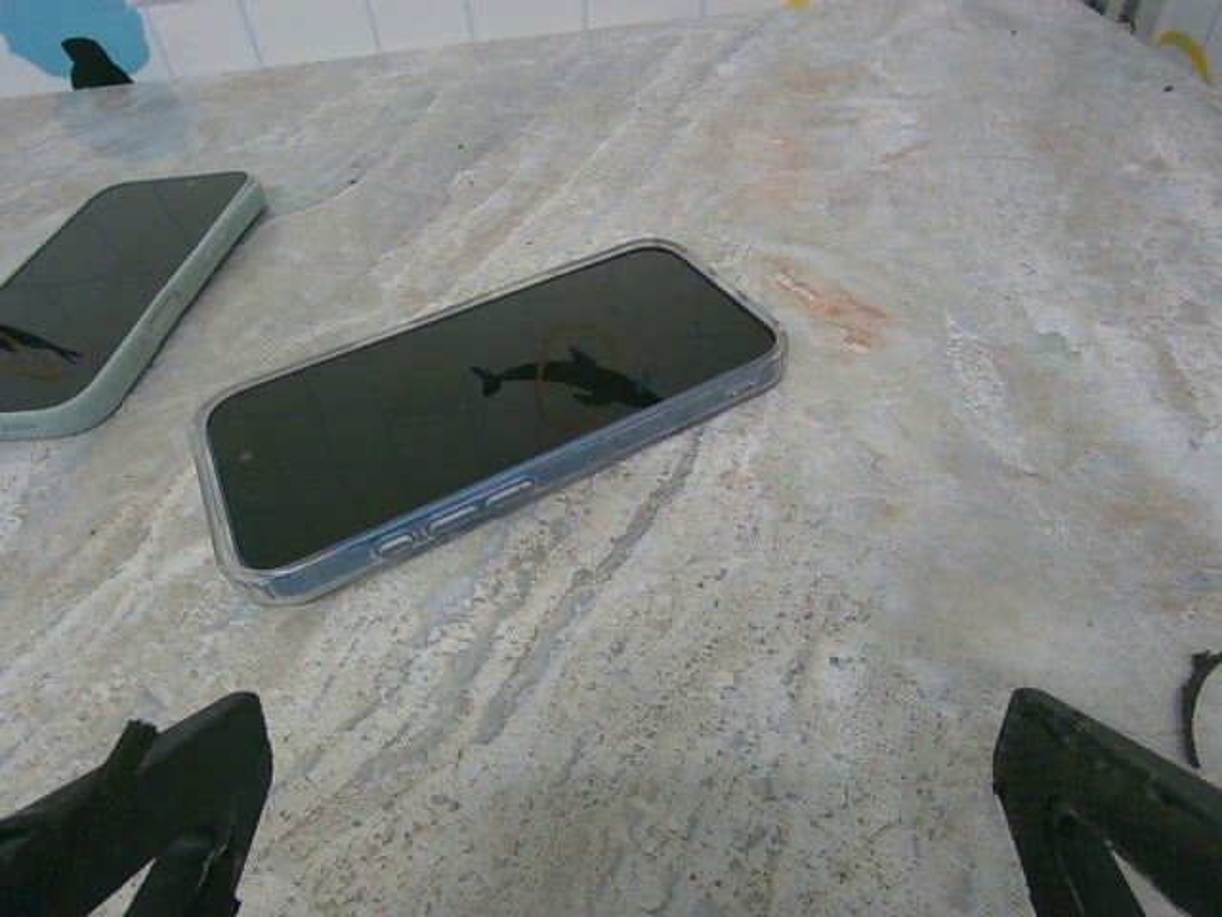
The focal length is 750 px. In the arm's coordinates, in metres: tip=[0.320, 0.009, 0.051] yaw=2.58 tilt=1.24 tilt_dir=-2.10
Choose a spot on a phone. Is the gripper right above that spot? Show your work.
Phone: pixel (478, 383)
Going straight down, the gripper lands at: (660, 850)
Offset right in the picture: about -0.045 m
Offset up in the picture: about 0.112 m
Picture right, in the arm's axes = (cos(yaw), sin(yaw)) = (cos(2.58), sin(2.58)) = (-0.846, 0.533)
Picture up, in the arm's axes = (-sin(yaw), cos(yaw)) = (-0.533, -0.846)
Move = offset right * picture right + offset up * picture up = -0.045 * (-0.846, 0.533) + 0.112 * (-0.533, -0.846) = (-0.022, -0.119) m
Target = tip + move = (0.320, 0.009) + (-0.022, -0.119) = (0.298, -0.110) m
Length of the move = sqrt((-0.022)^2 + (-0.119)^2) = 0.121 m
Lined up (within 0.02 m)? 0.121 >= 0.02, so no
